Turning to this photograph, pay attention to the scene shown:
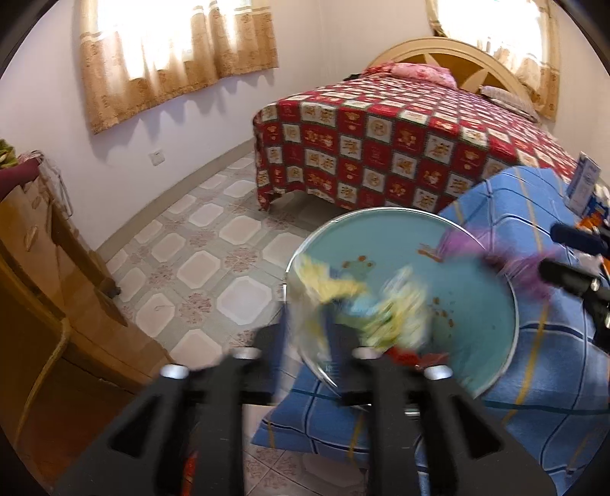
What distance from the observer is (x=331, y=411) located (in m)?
0.295

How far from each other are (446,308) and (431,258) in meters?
0.077

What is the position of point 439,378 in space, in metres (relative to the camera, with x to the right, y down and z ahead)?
(0.044, 0.041, 0.059)

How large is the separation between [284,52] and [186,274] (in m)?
2.098

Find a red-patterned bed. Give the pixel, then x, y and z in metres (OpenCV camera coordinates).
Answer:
[400, 145], at (0.300, -0.331, 0.645)

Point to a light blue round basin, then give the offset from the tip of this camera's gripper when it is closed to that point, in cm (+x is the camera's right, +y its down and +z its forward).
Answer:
(477, 290), offset (19.8, 1.1, 8.5)

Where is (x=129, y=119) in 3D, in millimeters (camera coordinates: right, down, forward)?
(-1012, -758, 907)

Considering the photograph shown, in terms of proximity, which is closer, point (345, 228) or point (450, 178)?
point (345, 228)

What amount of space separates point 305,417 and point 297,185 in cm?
91.2

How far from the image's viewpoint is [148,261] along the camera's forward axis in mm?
1073

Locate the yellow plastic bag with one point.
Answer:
(378, 305)

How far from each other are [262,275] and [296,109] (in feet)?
2.219

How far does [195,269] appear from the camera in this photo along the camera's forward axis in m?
1.015

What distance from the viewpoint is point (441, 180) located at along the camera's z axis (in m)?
0.636

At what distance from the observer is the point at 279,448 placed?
31.5 cm

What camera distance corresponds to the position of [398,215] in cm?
25.9

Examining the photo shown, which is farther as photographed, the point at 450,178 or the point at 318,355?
the point at 450,178

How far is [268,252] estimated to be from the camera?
1057mm

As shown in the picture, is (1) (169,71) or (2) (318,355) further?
(1) (169,71)

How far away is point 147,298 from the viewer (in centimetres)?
91.2

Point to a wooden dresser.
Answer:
(46,305)
